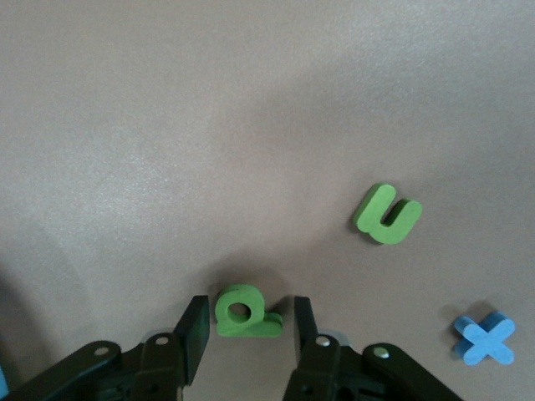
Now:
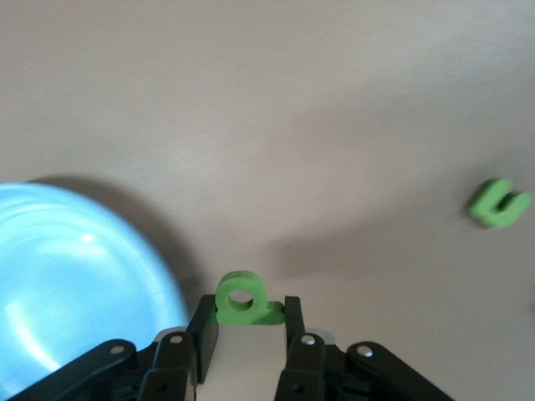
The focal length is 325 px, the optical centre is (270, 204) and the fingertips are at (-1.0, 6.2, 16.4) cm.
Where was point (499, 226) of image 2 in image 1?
[389, 243]
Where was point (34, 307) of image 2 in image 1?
out of view
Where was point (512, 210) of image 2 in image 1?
[401, 223]
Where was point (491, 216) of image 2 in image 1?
[379, 231]
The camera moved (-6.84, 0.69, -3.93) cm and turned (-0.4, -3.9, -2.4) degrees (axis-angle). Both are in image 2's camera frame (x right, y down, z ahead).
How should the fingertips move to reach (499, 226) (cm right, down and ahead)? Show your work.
Same point in image 1: (389, 243)
Lens distortion: small
Corrected for the turn = (389, 243) rotated by (0.4, 3.9, 2.4) degrees = (413, 247)
Parallax in x = 413 - 499 = -86 px
Pixels from centre = 413 - 270 = 143 px
Depth = (focal length · move right - pixels from centre · move ahead) / parallax = (325 · (-6.84) - 143 · (-3.93)) / (-86) = (-2223 - (-561.99)) / (-86) = -1661.01 / (-86) = 19.3 cm
Right of the camera ≈ 13.8 cm
Down from the camera ≈ 1.4 cm
Offset = (right, down, depth) - fingertips = (13.8, 1.4, 19.3) - (-1.0, 6.2, 16.4) = (14.8, -4.8, 2.9) cm
Between the fingers? no
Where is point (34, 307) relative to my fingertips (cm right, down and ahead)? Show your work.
Same point in image 1: out of view, so can't triangulate
Depth by eye ≈ 23.0 cm
Right of the camera ≈ -16.9 cm
Down from the camera ≈ 7.4 cm
Offset = (right, down, depth) - fingertips = (-16.9, 7.4, 23.0) - (-1.0, 6.2, 16.4) = (-15.9, 1.2, 6.6) cm
Between the fingers? no
